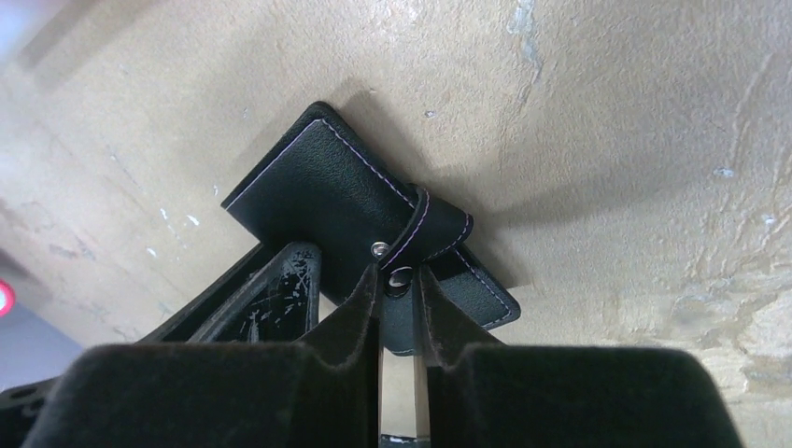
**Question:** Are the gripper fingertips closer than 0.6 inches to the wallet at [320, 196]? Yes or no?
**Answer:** no

